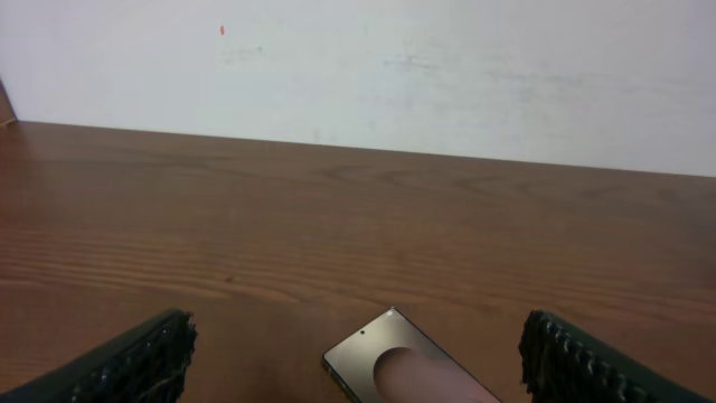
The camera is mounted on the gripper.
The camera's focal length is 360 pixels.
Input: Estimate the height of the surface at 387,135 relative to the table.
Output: 0.021 m
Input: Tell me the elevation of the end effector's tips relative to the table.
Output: 0.169 m
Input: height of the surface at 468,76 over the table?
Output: 0.128 m
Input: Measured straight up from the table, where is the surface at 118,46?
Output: 0.134 m
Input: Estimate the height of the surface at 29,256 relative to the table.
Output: 0.000 m
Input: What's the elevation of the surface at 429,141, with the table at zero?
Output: 0.016 m
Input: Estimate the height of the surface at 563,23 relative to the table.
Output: 0.214 m
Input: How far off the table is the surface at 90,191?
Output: 0.000 m
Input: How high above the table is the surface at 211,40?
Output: 0.151 m
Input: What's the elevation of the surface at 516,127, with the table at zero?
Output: 0.053 m
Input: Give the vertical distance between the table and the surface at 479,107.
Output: 0.081 m
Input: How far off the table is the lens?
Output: 0.248 m
